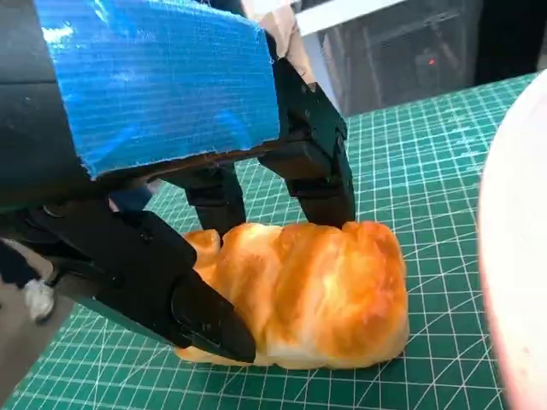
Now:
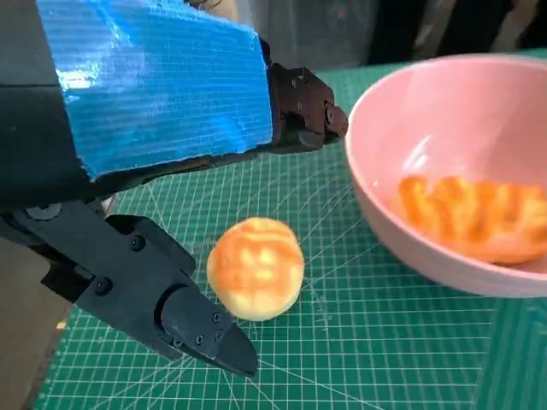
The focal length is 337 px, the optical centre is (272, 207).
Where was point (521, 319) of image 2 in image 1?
out of view
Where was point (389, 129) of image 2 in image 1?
out of view
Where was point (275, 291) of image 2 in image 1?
out of view
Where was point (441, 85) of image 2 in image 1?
out of view
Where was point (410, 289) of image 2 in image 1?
out of view
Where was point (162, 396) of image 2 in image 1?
out of view
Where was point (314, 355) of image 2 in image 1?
out of view
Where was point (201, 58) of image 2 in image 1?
moved
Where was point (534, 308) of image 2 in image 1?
out of view
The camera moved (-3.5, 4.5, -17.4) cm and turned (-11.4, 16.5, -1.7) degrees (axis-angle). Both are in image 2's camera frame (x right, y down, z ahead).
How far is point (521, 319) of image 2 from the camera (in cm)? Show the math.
In image 1: out of view, so can't triangulate
Depth by eye ≈ 23.2 cm
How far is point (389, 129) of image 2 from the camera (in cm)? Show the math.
In image 1: out of view, so can't triangulate
Depth by eye ≈ 28.2 cm
